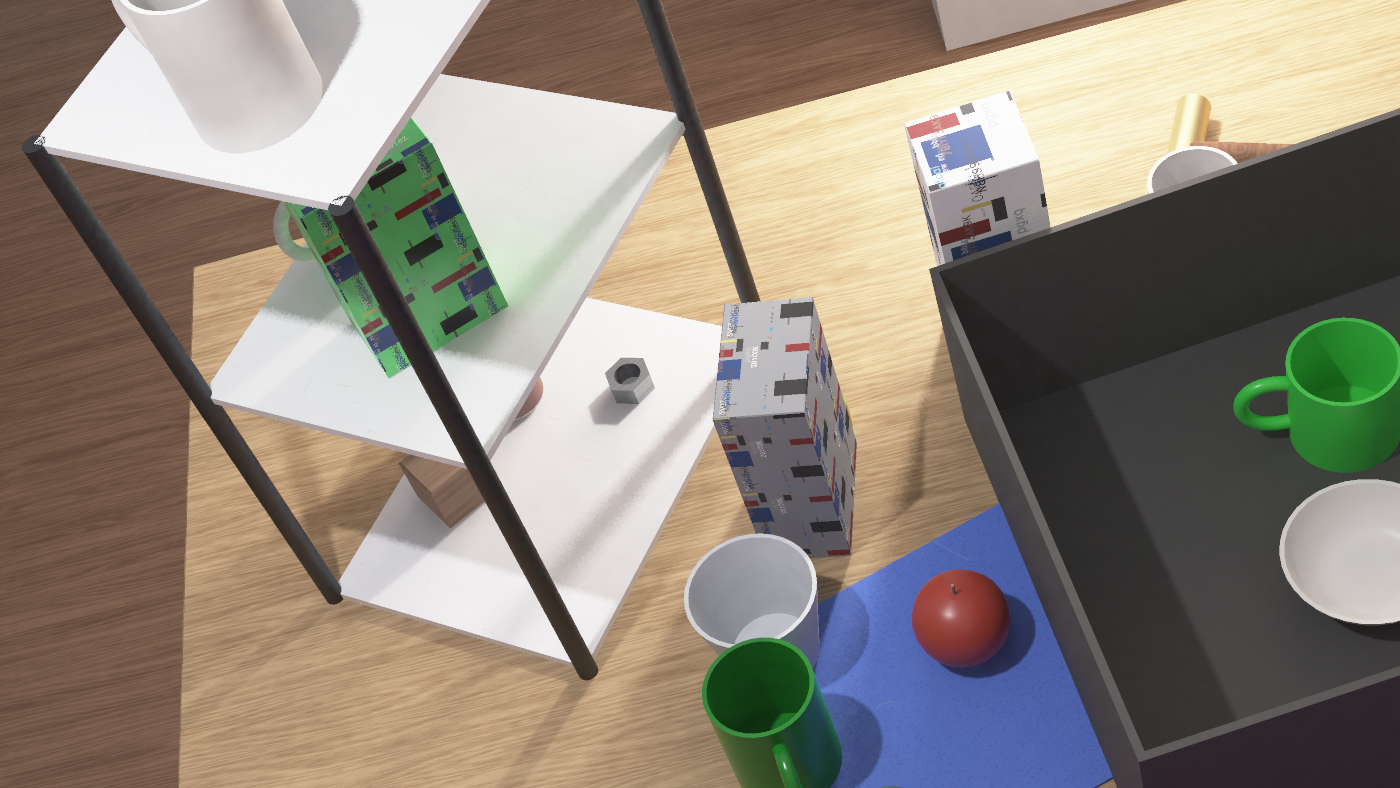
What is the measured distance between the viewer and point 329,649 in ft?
5.326

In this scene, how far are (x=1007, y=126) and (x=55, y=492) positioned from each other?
184.1 cm

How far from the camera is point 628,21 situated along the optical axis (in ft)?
10.760

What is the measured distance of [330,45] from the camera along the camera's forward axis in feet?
4.175

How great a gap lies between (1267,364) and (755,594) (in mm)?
405

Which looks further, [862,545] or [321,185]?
[862,545]

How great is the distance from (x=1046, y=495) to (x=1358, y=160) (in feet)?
1.026

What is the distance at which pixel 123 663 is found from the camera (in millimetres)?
2752

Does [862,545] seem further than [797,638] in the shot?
Yes

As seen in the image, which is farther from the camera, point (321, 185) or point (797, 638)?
point (797, 638)

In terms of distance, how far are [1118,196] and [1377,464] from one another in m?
0.322

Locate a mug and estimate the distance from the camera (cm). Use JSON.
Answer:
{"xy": [1336, 376], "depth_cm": 153.9}

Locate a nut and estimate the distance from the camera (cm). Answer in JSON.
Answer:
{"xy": [626, 372], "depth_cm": 170.3}

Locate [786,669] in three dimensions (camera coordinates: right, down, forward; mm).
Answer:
(57, 181, 1442)

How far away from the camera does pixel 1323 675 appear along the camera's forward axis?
1.417 metres

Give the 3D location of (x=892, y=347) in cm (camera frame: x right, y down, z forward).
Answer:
(14.7, -3.5, 167.4)

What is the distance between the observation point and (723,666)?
142.5cm

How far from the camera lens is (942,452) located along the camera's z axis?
160.2 centimetres

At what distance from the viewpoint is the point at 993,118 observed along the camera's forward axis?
1.511m
